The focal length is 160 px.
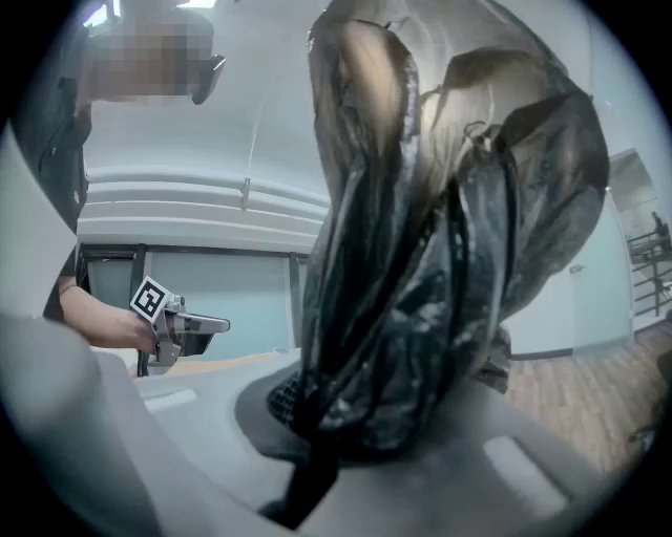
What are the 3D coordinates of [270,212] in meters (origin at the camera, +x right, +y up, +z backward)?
(-0.663, 0.556, -1.457)

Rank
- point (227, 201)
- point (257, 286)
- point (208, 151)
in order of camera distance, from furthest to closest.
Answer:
point (257, 286) → point (227, 201) → point (208, 151)

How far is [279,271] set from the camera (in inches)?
75.10

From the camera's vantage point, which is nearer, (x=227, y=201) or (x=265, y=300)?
(x=227, y=201)

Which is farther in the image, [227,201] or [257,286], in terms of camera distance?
[257,286]

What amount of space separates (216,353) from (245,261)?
42.11 inches

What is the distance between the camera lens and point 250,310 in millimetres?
1616

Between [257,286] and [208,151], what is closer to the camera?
[208,151]

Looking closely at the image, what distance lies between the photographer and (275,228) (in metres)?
1.616

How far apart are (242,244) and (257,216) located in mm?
366

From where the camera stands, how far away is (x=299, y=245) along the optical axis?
180.1 centimetres

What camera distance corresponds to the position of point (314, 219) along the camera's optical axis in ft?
5.441

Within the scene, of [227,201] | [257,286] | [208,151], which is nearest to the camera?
[208,151]

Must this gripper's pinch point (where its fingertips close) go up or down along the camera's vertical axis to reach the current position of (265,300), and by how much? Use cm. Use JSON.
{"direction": "down", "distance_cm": 32.5}

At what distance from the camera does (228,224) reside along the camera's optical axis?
4.437 ft

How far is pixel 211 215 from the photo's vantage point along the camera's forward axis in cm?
121.1

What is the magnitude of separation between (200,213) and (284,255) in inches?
42.25

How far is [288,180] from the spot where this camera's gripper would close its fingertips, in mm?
1367

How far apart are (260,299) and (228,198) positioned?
112.0 cm

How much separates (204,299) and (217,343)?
486mm

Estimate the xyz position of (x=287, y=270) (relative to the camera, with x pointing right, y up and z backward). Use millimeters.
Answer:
(-637, -24, -1964)

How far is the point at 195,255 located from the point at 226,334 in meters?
0.912

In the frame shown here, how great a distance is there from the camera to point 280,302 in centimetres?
182.9

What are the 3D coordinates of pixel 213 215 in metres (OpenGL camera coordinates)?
(-1.151, 0.493, -1.217)

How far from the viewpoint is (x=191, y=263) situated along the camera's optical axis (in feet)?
4.397

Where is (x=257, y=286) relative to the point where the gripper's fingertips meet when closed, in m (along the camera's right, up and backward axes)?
(-0.916, -0.165, -1.615)
